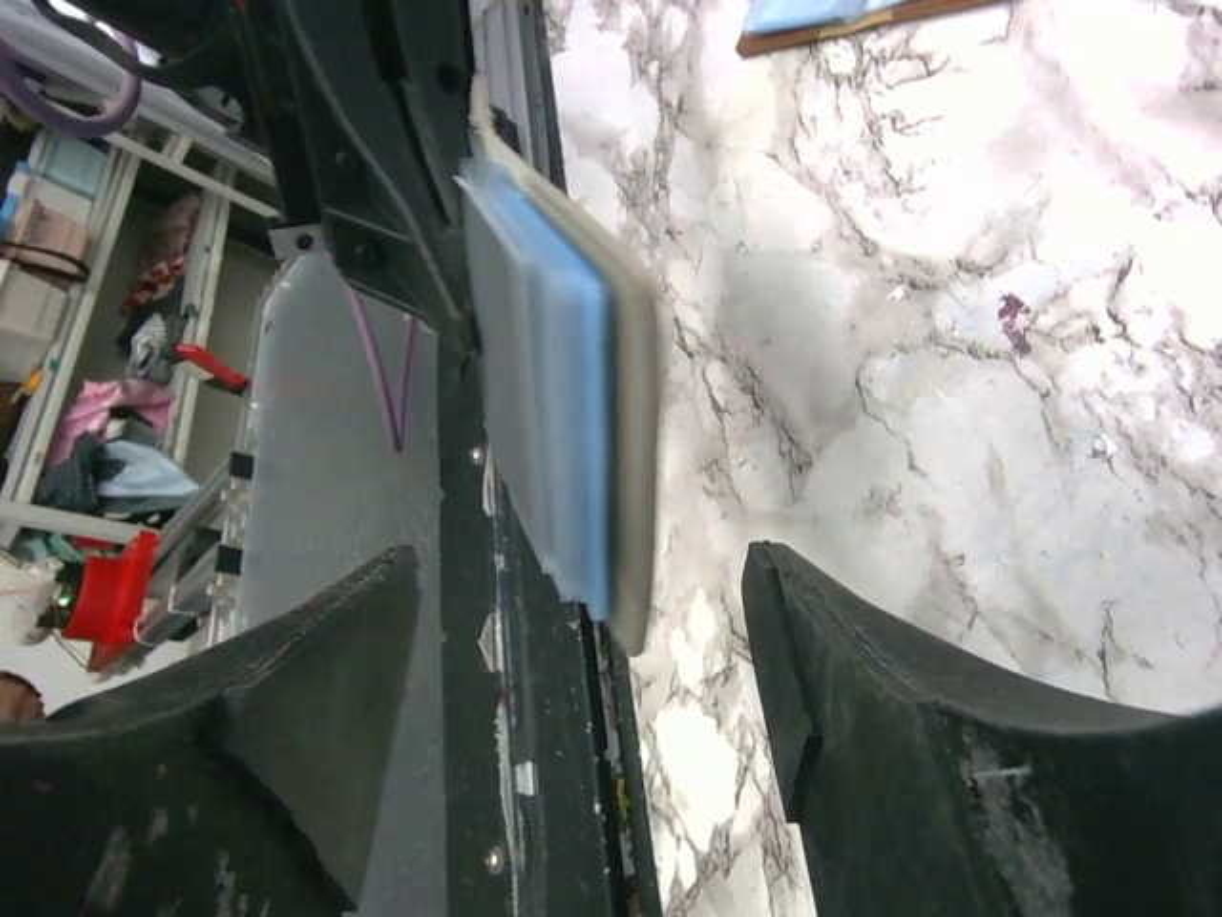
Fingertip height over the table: 0.159 meters
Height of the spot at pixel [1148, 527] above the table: 0.000 meters
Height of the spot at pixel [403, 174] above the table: 0.185 meters
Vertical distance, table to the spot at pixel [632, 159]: 0.000 meters
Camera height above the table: 0.256 meters
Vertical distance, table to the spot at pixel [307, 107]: 0.207 meters
